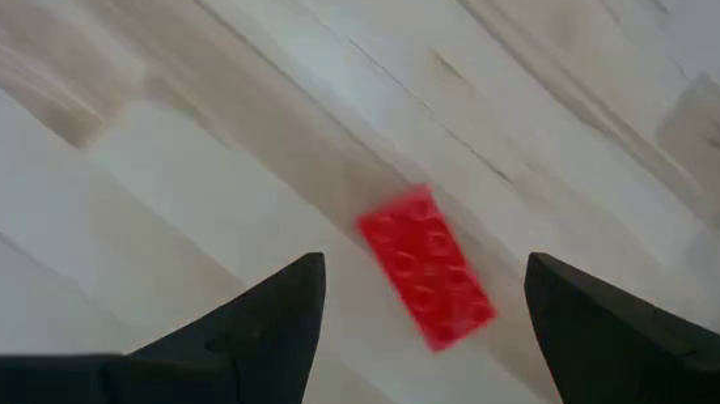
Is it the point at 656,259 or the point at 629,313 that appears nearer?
the point at 629,313

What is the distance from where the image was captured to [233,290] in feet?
0.596

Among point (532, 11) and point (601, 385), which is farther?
point (532, 11)

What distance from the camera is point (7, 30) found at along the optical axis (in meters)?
0.172

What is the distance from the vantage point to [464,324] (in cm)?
17.0

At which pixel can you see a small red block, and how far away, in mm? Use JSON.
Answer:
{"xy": [426, 285], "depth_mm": 168}

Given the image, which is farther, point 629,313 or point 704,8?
point 704,8

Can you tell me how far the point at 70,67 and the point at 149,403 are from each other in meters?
0.178

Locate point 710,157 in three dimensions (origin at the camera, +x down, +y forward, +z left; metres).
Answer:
(-0.022, 0.199, -0.175)

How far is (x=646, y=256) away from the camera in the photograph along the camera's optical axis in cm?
19.7

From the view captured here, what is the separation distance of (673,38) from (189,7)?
224mm

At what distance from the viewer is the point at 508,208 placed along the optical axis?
0.191 m

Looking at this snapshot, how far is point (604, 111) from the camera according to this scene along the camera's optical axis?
194 millimetres

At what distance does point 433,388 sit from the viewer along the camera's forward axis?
0.190 meters

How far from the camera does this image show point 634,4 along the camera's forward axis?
194 mm

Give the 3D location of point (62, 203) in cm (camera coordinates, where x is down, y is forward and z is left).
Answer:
(0.0, 17.5, 11.8)

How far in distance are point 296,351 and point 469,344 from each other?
0.423ft

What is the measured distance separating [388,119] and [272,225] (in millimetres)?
67
